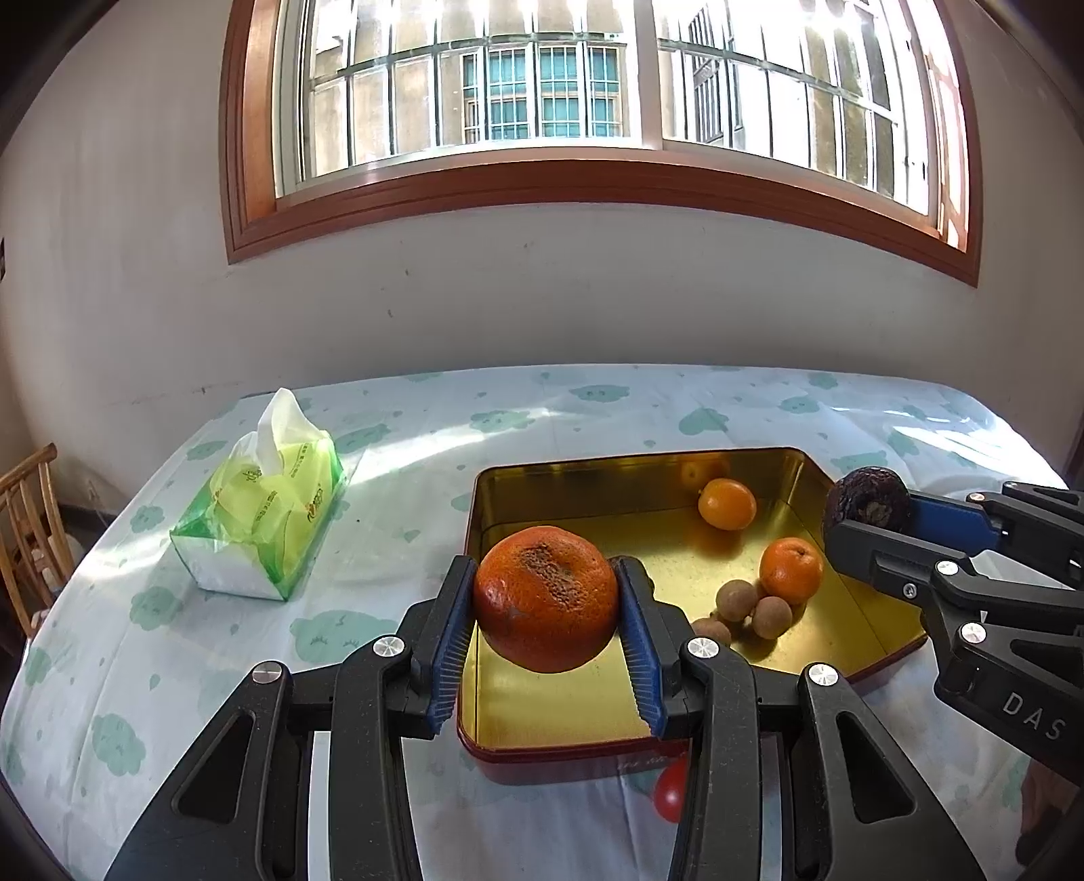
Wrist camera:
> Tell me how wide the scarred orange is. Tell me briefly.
Measured across, the scarred orange comes to 3.8 cm.
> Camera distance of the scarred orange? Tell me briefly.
The estimated depth of the scarred orange from the camera is 9.8 cm.
